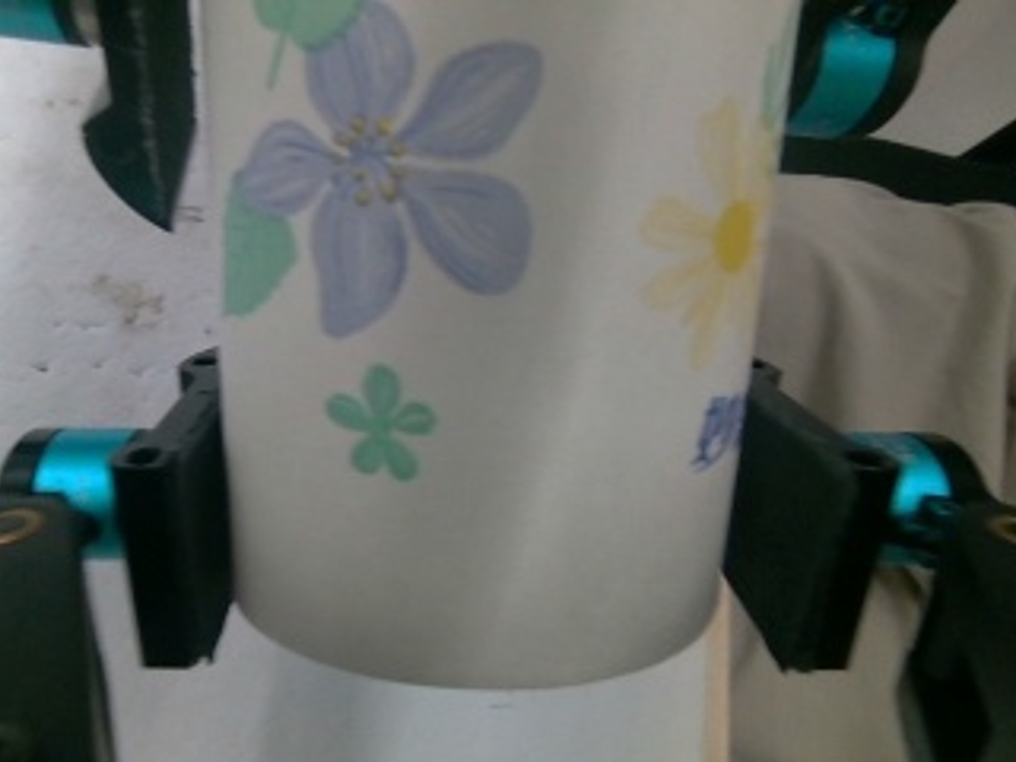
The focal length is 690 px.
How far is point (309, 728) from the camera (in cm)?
18.5
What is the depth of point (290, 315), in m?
0.05
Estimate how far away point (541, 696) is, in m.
0.20
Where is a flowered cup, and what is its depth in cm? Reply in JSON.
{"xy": [490, 160], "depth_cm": 4.5}
